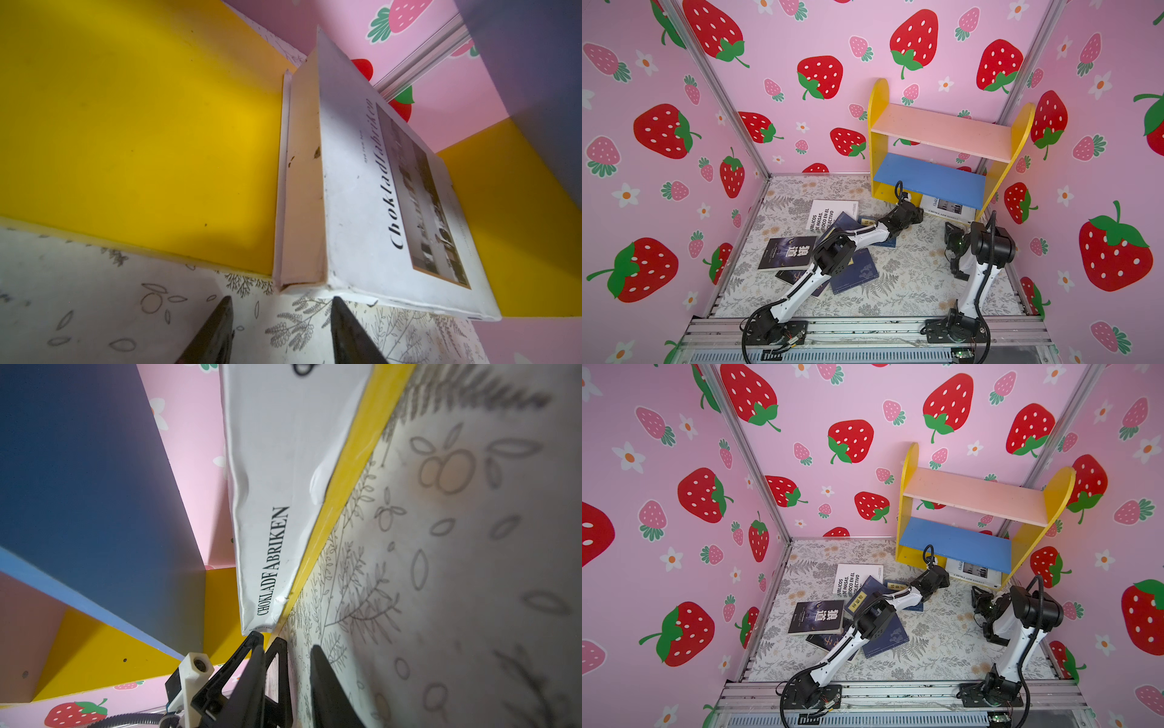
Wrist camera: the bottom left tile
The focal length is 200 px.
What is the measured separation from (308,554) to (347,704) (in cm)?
7.3

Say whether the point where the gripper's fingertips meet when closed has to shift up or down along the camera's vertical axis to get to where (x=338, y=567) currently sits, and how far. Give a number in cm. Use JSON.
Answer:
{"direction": "up", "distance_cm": 3.9}

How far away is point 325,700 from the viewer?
0.063m

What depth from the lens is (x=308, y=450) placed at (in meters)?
0.070

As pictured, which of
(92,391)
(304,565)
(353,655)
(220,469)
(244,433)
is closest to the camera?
(244,433)

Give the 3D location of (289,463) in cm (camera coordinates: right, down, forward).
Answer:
(0.0, -2.6, 7.3)

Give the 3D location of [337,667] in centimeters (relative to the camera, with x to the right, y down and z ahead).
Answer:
(2.4, 5.9, 10.2)

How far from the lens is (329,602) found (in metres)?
0.107

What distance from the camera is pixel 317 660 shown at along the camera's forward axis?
81 millimetres

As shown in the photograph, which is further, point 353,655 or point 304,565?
point 304,565

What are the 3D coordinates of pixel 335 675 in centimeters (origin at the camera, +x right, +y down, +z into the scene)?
(1.7, 4.6, 7.4)

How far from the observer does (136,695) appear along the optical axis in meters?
0.732

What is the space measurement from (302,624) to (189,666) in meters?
0.096

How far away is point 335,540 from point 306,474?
3.6 cm

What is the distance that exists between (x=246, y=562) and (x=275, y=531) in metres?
0.029

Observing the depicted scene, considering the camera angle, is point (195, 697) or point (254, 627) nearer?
point (195, 697)

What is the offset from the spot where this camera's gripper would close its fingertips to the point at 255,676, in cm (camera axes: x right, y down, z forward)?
(-1.1, -0.5, -2.1)

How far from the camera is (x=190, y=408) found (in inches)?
13.54

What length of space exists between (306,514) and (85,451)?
158 millimetres

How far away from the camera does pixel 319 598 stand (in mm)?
121

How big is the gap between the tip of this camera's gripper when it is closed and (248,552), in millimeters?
51

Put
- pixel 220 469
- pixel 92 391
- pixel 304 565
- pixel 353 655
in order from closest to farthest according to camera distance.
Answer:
pixel 353 655 → pixel 304 565 → pixel 92 391 → pixel 220 469

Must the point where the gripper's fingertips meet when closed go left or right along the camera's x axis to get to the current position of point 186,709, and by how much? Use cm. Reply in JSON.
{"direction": "left", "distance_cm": 7.4}

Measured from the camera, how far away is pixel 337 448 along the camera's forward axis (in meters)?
0.072

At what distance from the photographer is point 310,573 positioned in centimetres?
13.8

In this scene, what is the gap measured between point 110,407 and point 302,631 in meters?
0.237

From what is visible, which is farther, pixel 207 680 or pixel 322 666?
pixel 207 680
